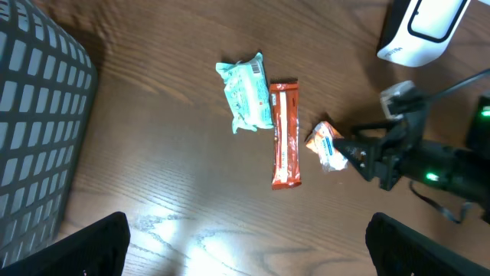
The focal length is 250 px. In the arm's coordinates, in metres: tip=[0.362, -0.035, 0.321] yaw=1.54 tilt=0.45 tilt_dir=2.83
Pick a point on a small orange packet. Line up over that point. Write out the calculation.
Small orange packet: at (285, 91)
Going straight down, the gripper lands at: (219, 152)
Offset right in the picture ≈ 0.106 m
Offset up in the picture ≈ 0.102 m
Picture right, in the arm's axes = (cos(yaw), sin(yaw)) = (cos(1.54), sin(1.54)) = (0.031, 1.000)
Picture up, in the arm's axes = (-sin(yaw), cos(yaw)) = (-1.000, 0.031)
Move = offset right × picture right + offset up × picture up = 0.106 × (0.031, 1.000) + 0.102 × (-1.000, 0.031) = (-0.099, 0.109) m
New position = tip + move = (0.362, -0.035) + (-0.099, 0.109) = (0.263, 0.074) m
Distance to move = √((-0.099)² + 0.109²) = 0.147 m
Lined up before moving (within 0.02 m)? 0.147 ≥ 0.02, so no
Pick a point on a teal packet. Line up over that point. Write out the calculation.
Teal packet: at (242, 75)
Going straight down, the gripper lands at: (219, 152)
Offset right in the picture ≈ 0.032 m
Offset up in the picture ≈ 0.123 m
Picture right, in the arm's axes = (cos(yaw), sin(yaw)) = (cos(1.54), sin(1.54)) = (0.031, 1.000)
Picture up, in the arm's axes = (-sin(yaw), cos(yaw)) = (-1.000, 0.031)
Move = offset right × picture right + offset up × picture up = 0.032 × (0.031, 1.000) + 0.123 × (-1.000, 0.031) = (-0.122, 0.036) m
New position = tip + move = (0.362, -0.035) + (-0.122, 0.036) = (0.240, 0.001) m
Distance to move = √((-0.122)² + 0.036²) = 0.127 m
Lined up before moving (within 0.02 m)? 0.127 ≥ 0.02, so no
